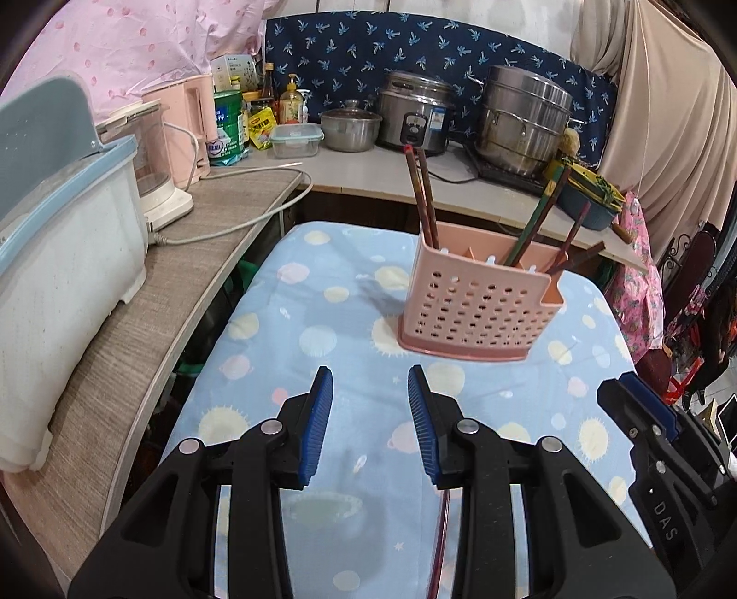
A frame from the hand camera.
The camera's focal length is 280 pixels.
Prompt: Find the depth of the spot at x=556, y=395.
Response: ~30.3 centimetres

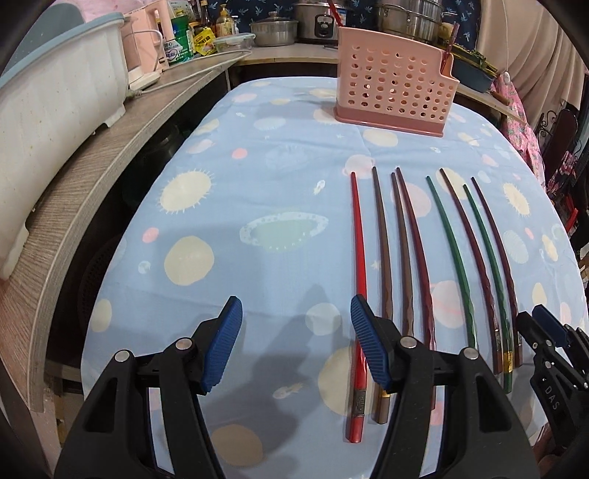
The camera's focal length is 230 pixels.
Prompt: Find the depth of the spot at x=211, y=91.
Response: ~48.8 centimetres

